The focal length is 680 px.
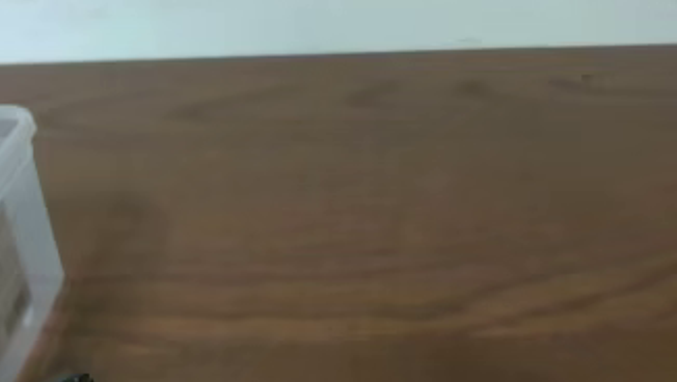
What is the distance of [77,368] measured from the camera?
0.329m

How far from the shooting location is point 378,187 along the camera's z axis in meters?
0.432

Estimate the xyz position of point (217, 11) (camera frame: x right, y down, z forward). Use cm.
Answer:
(-10.1, -15.3, 58.5)

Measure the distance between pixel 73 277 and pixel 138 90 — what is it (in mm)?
228

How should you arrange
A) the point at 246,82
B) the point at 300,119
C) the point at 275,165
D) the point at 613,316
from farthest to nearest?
1. the point at 246,82
2. the point at 300,119
3. the point at 275,165
4. the point at 613,316

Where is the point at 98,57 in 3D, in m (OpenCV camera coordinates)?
(-0.208, -0.118, 0.613)

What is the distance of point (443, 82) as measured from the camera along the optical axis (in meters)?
0.551

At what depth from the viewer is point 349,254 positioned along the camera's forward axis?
382 mm

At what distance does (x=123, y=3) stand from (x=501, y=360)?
0.442 meters

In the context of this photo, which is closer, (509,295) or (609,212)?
(509,295)

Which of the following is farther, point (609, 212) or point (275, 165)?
point (275, 165)

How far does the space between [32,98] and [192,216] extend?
231mm

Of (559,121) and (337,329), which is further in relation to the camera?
(559,121)

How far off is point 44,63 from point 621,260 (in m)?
0.515

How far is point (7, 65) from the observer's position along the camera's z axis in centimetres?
62.3

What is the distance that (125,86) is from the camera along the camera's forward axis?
57.5 cm

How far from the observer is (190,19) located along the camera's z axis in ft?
1.934

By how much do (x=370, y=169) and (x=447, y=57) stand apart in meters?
0.189

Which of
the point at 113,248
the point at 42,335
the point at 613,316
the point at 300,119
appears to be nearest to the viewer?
the point at 613,316

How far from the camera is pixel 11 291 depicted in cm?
31.6

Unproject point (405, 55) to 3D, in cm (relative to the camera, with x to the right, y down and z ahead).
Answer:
(6.2, -12.2, 59.9)

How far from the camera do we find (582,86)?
52.9 centimetres

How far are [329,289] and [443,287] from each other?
60mm
